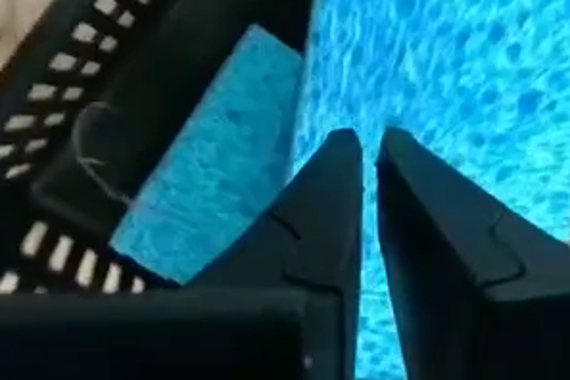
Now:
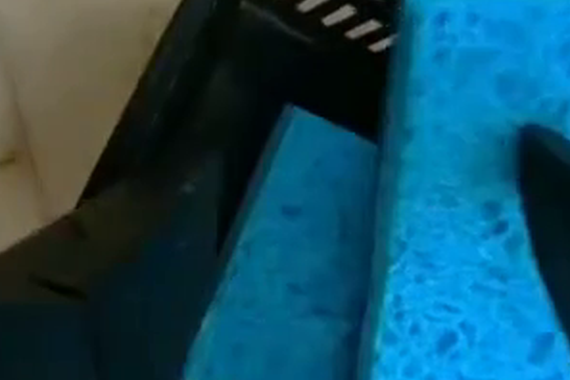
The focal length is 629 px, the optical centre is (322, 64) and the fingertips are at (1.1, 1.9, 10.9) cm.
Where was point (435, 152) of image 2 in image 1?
[338, 61]
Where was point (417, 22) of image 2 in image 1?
out of view
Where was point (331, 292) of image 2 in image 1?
[259, 196]
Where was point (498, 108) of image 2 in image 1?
[398, 26]
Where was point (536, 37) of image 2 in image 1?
out of view
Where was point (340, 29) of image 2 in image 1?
out of view
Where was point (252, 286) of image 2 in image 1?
[187, 176]
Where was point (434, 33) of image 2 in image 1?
out of view
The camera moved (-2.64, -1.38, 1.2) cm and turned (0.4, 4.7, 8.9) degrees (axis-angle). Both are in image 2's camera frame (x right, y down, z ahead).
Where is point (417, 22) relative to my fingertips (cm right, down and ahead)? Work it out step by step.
Same point in image 1: out of view, so can't triangulate
Depth by eye ≈ 9.5 cm
Right of the camera = (x − centre x) × depth ÷ focal length = (417 − 322) × 9.5 ÷ 629 = 1.4 cm
Down from the camera = (y − centre y) × depth ÷ focal length = (22 − 64) × 9.5 ÷ 629 = -0.6 cm
Offset = (right, down, depth) − fingertips = (1.4, -0.6, 9.5) − (1.1, 1.9, 10.9) = (0.3, -2.5, -1.4) cm
Between the fingers? no
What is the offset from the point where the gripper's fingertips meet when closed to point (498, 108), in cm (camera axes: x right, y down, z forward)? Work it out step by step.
Same point in image 1: (398, 26)
Lens distortion: small
Without the rotation = (398, 26) rotated by (-0.4, -4.7, -8.9) degrees = (340, 23)
Disparity in x = 340 − 498 = -158 px
Pixels from centre = 340 − 322 = 18 px
Depth = (focal length × move right − pixels from centre × move ahead) ÷ disparity = (629 × (-2.64) − 18 × 1.2) ÷ (-158) = (-1660.56 − 21.6) ÷ (-158) = -1682.16 ÷ (-158) = 10.6 cm
Right of the camera = (x − centre x) × depth ÷ focal length = (498 − 322) × 10.6 ÷ 629 = 3.0 cm
Down from the camera = (y − centre y) × depth ÷ focal length = (108 − 64) × 10.6 ÷ 629 = 0.7 cm
Offset = (right, down, depth) − fingertips = (3.0, 0.7, 10.6) − (1.1, 1.9, 10.9) = (1.9, -1.2, -0.3) cm
Between the fingers? maybe
